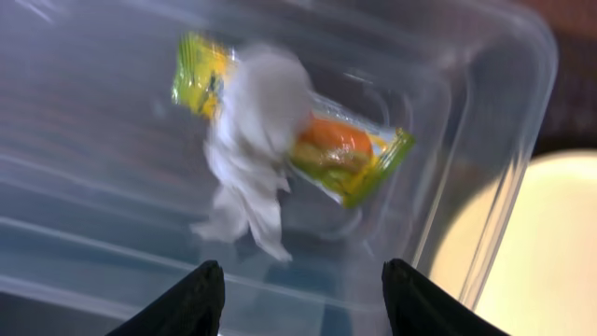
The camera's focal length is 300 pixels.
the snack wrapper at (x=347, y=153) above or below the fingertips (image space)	Above
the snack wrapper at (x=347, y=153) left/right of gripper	Right
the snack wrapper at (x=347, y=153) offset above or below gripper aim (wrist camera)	Up: 8 mm
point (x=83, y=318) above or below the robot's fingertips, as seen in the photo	Below
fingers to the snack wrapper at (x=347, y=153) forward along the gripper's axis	80 mm
